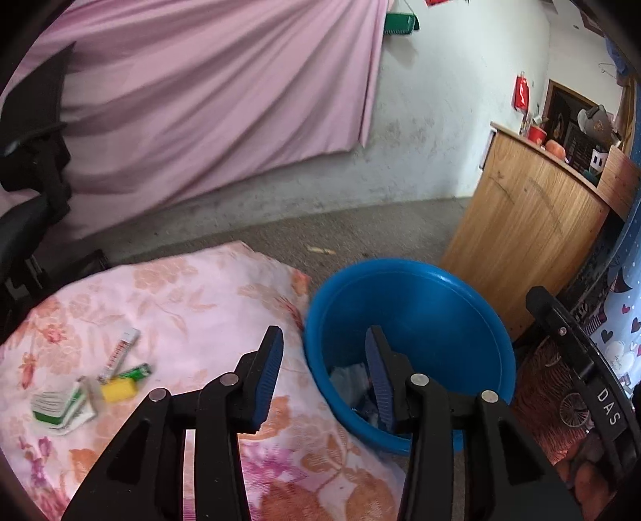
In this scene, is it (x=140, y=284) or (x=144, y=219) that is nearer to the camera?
(x=140, y=284)

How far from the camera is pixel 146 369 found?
0.15 m

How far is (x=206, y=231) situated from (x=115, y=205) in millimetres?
438

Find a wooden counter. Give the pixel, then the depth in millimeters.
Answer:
(525, 237), 480 millimeters

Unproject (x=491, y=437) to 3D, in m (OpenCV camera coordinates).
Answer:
(0.048, 0.047, 0.044)

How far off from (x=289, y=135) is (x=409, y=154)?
0.80 m

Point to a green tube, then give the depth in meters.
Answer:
(134,371), 0.140 meters

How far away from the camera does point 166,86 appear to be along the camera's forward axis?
49.4 centimetres

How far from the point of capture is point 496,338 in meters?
0.25

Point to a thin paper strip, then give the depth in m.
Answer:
(120, 353), 0.150 m

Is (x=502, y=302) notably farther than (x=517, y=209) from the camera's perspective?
Yes

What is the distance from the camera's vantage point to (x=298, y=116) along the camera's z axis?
2.596 ft

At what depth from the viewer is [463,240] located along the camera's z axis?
2.187ft

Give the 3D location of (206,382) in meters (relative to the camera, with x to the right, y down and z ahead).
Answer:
(-0.082, 0.080, 0.148)

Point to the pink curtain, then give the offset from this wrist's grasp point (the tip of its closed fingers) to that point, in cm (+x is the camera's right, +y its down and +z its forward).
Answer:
[200,100], offset (-40.0, -59.6, 46.8)

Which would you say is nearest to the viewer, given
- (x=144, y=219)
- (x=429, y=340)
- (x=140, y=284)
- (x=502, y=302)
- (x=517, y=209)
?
(x=140, y=284)

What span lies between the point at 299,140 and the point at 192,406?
98.4 cm

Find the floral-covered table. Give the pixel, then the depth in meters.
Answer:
(200, 297), 0.207 meters

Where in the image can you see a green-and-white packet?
(60, 409)

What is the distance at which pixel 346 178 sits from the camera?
1.19 m

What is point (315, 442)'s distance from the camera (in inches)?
5.05

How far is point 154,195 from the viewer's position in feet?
2.32

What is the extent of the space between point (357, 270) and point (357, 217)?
1023mm
